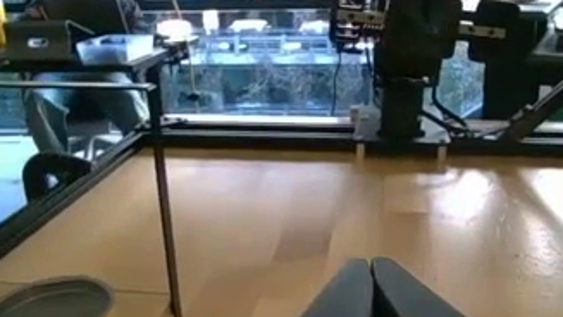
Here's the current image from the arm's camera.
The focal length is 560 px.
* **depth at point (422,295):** 8.4 centimeters.
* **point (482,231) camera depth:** 51.5 centimeters.
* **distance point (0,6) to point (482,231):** 227.1 centimeters.
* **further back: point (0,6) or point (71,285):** Point (0,6).
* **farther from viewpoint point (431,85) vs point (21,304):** Point (431,85).
